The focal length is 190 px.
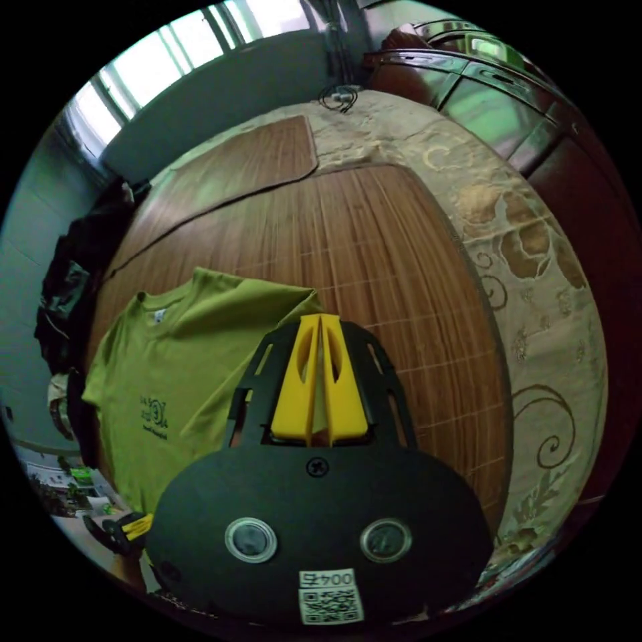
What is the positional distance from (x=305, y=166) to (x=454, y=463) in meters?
0.54

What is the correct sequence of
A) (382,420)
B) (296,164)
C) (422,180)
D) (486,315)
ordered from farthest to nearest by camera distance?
(296,164) > (422,180) > (486,315) > (382,420)

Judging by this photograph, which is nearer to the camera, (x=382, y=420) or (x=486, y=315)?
(x=382, y=420)

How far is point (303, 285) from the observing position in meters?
0.23

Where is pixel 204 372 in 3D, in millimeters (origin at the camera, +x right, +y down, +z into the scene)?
(-161, 61, 219)

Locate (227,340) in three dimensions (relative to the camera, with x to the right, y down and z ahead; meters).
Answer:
(-0.124, 0.017, 0.223)

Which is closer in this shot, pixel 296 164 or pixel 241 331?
pixel 241 331

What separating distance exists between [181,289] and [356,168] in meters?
0.39

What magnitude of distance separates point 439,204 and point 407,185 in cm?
6.5

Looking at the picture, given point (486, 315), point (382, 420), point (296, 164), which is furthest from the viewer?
point (296, 164)

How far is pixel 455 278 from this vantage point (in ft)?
0.63

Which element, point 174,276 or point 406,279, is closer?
point 406,279

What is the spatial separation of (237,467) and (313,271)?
0.732 feet

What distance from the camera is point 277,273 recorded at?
0.24m

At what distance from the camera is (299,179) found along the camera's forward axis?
0.30m

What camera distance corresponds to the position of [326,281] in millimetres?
226

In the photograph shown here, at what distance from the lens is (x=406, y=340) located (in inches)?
7.36

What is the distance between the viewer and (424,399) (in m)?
0.17

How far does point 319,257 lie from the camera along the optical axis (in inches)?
9.36

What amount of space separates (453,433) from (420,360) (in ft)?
0.29

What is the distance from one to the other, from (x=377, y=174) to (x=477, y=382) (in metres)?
0.36

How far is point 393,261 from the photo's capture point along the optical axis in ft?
0.70

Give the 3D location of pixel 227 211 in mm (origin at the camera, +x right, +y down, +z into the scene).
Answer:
(-195, -235, 309)
